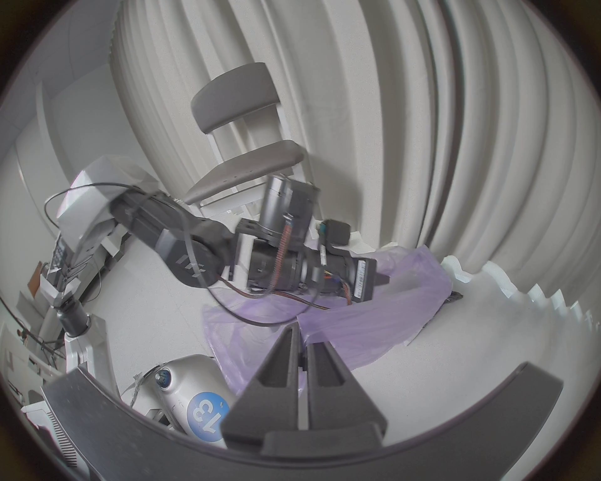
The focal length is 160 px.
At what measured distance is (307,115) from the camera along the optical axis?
15.44 inches

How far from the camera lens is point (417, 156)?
11.62 inches

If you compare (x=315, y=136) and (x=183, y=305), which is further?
(x=183, y=305)

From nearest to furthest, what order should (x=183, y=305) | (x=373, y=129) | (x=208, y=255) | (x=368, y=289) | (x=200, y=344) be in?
(x=208, y=255) → (x=368, y=289) → (x=373, y=129) → (x=200, y=344) → (x=183, y=305)

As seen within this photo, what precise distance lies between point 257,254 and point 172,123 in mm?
1363

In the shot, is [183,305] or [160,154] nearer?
[183,305]

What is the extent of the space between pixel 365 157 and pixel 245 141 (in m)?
0.602

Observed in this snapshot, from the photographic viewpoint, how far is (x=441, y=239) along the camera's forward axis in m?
0.393

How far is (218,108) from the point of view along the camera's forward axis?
1.663 feet

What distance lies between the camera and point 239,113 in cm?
54.6

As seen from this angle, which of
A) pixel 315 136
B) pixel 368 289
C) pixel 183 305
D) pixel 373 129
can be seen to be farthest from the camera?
pixel 183 305

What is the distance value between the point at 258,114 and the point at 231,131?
20.3 cm

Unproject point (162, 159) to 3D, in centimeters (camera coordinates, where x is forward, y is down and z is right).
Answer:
(132.5, -89.5, -151.8)

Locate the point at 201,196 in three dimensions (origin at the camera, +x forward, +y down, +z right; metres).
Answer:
(0.392, -0.122, -0.269)

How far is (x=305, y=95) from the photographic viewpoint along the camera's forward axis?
13.86 inches

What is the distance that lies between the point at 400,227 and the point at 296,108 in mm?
521

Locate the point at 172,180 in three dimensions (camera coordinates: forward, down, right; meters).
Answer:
(1.576, -0.733, -1.555)

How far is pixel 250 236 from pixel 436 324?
1.918 feet

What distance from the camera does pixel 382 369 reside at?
0.348 m

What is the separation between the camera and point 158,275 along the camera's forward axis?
36.80 inches

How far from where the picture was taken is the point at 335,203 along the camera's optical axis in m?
0.610

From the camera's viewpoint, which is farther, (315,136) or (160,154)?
(160,154)

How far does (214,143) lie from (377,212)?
0.758 metres
